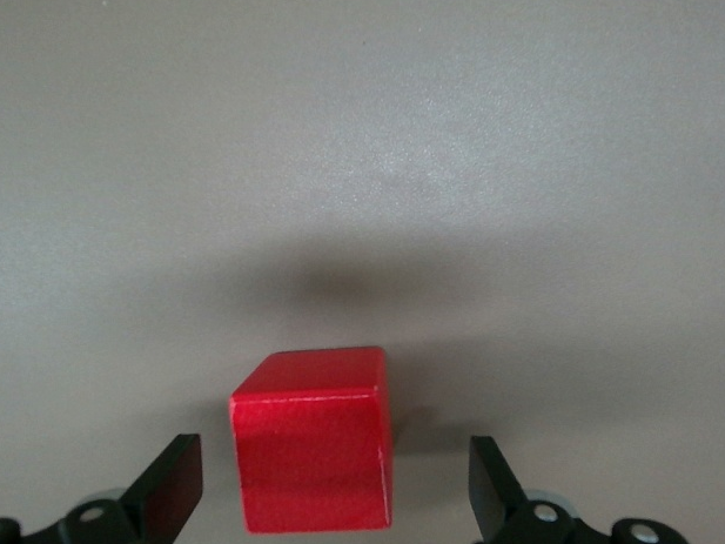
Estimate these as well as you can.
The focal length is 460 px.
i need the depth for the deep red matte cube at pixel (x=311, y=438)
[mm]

That's 148 mm.

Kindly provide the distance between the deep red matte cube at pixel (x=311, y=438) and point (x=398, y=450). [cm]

About 6.2 cm apart.

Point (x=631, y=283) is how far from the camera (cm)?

Close to 18.0 cm.

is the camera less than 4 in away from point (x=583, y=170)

no

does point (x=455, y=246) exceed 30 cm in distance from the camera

no

